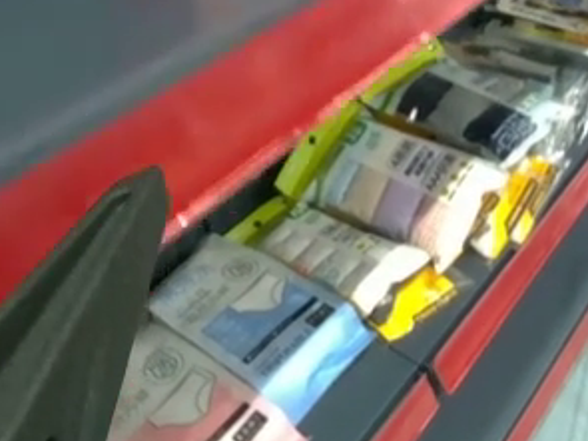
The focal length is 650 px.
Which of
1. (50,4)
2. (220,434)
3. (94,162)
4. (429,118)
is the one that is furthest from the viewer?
(429,118)

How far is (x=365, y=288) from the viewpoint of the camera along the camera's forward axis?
2.096 ft

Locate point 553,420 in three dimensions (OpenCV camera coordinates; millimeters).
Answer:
(440, 340, 1081)

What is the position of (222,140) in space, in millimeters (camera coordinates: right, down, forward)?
(-24, -27, 232)

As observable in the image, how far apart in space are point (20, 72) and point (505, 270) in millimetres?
572

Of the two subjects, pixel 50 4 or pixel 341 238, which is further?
pixel 341 238

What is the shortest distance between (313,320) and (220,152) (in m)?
0.40

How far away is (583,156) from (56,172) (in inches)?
29.25

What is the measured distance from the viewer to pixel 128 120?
0.21 metres

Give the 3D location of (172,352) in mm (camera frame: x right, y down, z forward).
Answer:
(-109, 119, 616)

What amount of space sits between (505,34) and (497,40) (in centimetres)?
4.6

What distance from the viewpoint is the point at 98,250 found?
107 millimetres

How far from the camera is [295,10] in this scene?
24.8 cm

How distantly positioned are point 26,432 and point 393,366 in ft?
1.86

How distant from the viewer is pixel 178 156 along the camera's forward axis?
22.1cm

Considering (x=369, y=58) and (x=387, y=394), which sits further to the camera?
(x=387, y=394)

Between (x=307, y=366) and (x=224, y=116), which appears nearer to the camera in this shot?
(x=224, y=116)

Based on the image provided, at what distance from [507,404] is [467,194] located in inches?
18.08

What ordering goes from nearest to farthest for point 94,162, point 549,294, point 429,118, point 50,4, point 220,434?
point 94,162 < point 50,4 < point 220,434 < point 429,118 < point 549,294

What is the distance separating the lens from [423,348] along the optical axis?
632 millimetres

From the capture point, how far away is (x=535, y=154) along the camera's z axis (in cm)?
71.4

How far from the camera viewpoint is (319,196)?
2.519 feet

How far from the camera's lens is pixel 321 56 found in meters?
0.26
